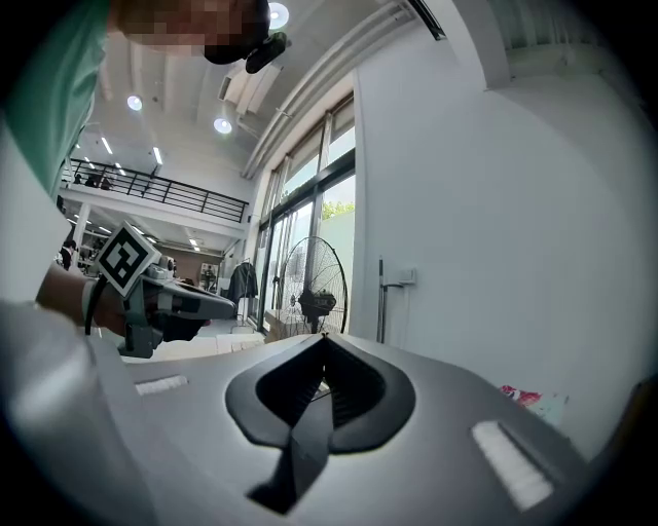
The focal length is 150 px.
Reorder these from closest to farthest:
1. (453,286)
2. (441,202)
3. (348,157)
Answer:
(453,286) < (441,202) < (348,157)

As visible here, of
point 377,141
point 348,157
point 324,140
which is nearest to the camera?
point 377,141

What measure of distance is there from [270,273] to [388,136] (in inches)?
108.53

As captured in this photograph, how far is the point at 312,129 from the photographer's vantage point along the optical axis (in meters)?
2.780

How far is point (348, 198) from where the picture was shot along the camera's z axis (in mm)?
1675

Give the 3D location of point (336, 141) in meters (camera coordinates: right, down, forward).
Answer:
(0.144, -1.767, 2.058)

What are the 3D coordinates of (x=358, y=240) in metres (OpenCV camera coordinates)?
(0.205, -0.106, 1.015)

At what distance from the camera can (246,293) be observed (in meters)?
2.808

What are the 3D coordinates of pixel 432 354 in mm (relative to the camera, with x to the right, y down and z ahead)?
(484, 453, 567)

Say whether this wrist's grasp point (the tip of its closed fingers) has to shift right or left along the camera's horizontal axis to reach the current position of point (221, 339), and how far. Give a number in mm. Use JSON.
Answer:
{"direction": "left", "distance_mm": 1740}

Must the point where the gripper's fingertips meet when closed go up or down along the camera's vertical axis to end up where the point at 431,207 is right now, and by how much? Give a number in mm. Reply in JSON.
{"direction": "up", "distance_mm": 310}

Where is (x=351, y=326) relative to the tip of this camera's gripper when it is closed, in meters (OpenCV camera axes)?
(0.158, 0.387, 0.826)

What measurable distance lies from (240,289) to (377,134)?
3182 mm

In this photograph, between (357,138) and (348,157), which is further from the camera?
(348,157)

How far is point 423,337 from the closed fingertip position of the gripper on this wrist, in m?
0.765

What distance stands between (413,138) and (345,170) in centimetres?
99.0

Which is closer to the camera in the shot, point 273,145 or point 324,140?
point 324,140

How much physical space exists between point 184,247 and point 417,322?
6.704 metres

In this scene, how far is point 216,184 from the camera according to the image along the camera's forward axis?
3.793 meters

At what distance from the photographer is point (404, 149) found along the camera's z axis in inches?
33.16

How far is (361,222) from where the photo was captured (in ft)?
3.365

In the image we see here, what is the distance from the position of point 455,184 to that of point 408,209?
281 millimetres

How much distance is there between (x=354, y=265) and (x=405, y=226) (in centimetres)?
39.8

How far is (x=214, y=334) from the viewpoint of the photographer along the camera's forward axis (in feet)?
7.721

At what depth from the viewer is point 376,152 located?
101.6 centimetres

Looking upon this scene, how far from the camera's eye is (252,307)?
354.5 cm

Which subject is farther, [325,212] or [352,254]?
[325,212]
